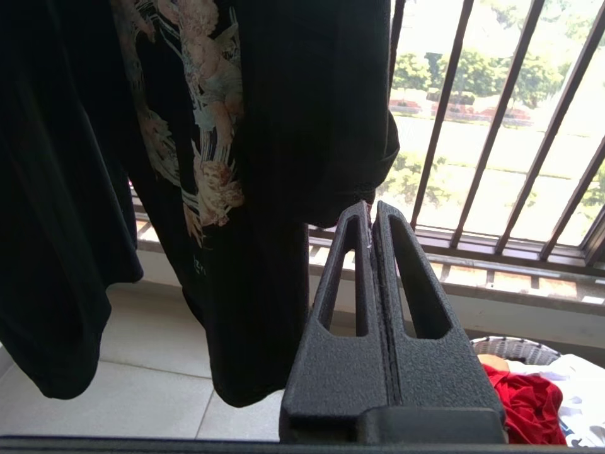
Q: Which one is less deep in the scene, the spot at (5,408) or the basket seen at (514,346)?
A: The closer one is the basket seen at (514,346).
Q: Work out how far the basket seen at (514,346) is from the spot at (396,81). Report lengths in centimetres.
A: Close to 65.8 cm.
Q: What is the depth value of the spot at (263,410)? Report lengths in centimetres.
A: Somewhere near 113.2 cm.
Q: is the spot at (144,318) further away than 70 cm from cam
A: Yes.
